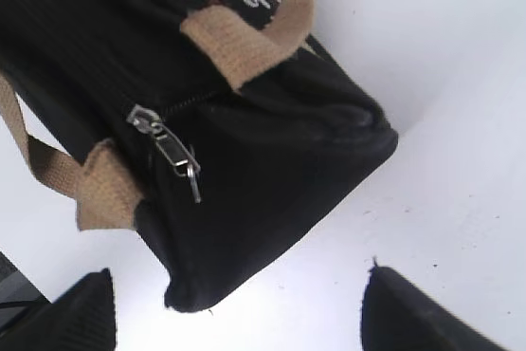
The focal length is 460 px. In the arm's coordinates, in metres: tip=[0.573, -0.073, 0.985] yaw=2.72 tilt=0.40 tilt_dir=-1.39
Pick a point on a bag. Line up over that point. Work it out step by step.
Bag: at (179, 103)
Spot straight below the gripper: (304, 216)
Error right in the image ≈ -0.035 m
Error up in the image ≈ 0.060 m
Image right, in the arm's axes = (cos(yaw), sin(yaw)) = (cos(2.72), sin(2.72)) = (-0.912, 0.409)
Image up, in the arm's axes = (-sin(yaw), cos(yaw)) = (-0.409, -0.912)
Move = error right · image right + error up · image up = -0.035 · (-0.912, 0.409) + 0.060 · (-0.409, -0.912) = (0.007, -0.069) m
Goal = tip + move = (0.573, -0.073) + (0.007, -0.069) = (0.580, -0.142) m
Length of the move = √(0.007² + (-0.069)²) = 0.069 m
Lined up to begin with (within 0.02 m)? 0.069 ≥ 0.02, so no
